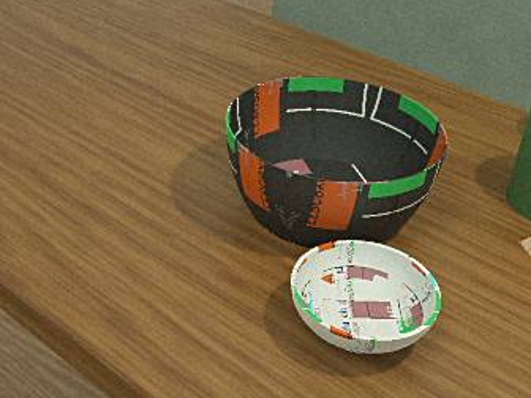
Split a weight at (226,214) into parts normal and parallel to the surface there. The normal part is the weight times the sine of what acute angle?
90 deg
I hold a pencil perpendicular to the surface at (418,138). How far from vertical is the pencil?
80 deg
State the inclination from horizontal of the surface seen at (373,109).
82 deg
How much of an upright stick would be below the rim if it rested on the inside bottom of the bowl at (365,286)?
26 millimeters
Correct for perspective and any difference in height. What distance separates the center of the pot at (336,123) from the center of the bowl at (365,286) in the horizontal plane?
137 millimeters
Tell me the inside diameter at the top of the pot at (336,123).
165 millimeters
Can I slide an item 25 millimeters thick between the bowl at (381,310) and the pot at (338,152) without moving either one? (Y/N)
N
